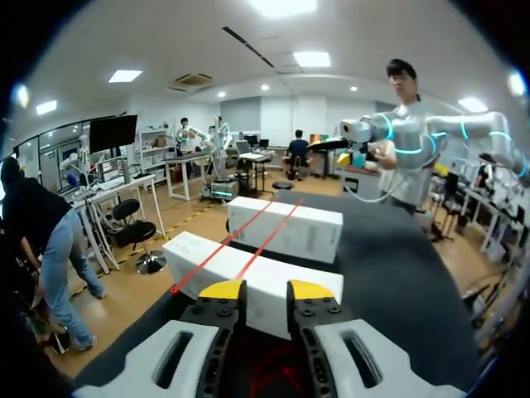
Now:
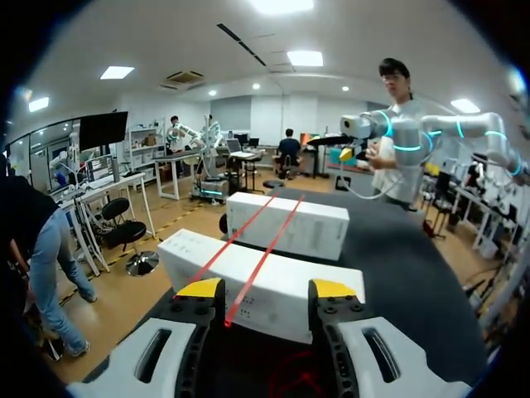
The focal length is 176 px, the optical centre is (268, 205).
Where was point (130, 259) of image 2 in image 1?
[140, 258]
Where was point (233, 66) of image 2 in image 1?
[240, 68]
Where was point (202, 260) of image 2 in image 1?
[199, 260]
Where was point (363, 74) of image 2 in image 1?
[371, 74]
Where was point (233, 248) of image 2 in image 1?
[226, 250]
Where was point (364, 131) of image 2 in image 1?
[364, 135]
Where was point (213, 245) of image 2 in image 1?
[210, 246]
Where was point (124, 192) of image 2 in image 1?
[135, 193]
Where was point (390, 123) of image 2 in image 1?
[391, 126]
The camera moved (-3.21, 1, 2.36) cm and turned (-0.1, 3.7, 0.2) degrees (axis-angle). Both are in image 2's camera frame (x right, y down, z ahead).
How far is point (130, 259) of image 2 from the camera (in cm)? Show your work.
Same point in image 1: (140, 258)
Lens distortion: too large to triangulate
Estimated depth ≈ 125.1 cm
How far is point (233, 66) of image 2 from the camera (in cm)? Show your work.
Same point in image 1: (240, 68)
Lens distortion: too large to triangulate
Estimated depth ≈ 276.8 cm
